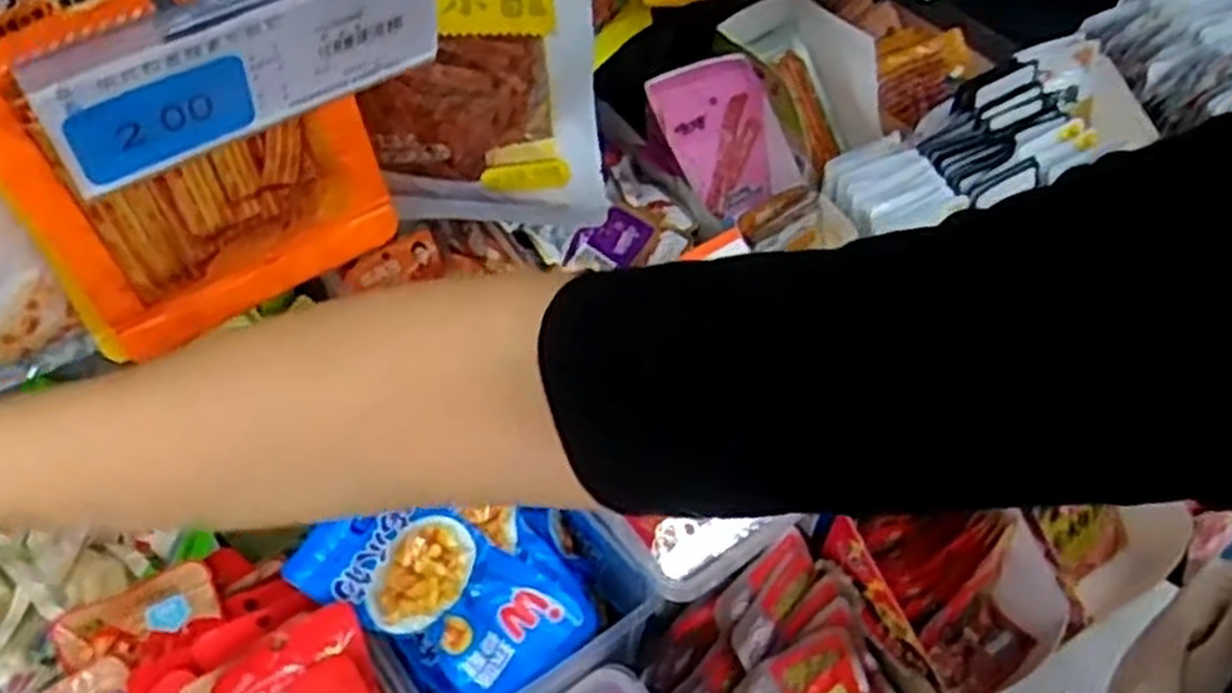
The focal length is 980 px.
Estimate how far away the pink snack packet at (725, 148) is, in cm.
76.8
